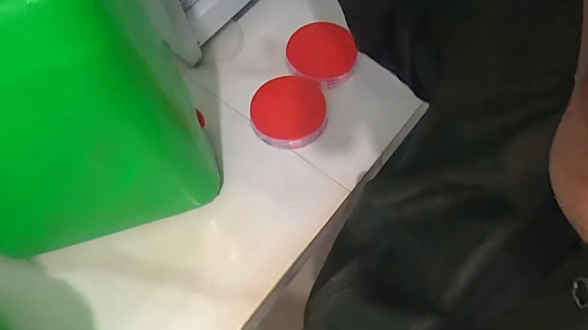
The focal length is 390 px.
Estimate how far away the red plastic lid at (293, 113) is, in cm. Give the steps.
Edges: (249, 111), (327, 111)
Actual size ≈ 12.2 cm
Size in pixels = 327 - 249 = 78 px
Depth = focal length * actual size / size in pixels = 390 * 12.2 / 78 = 61.0 cm
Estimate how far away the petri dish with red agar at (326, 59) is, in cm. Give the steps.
Edges: (285, 54), (357, 54)
Actual size ≈ 12.2 cm
Size in pixels = 357 - 285 = 72 px
Depth = focal length * actual size / size in pixels = 390 * 12.2 / 72 = 66.1 cm
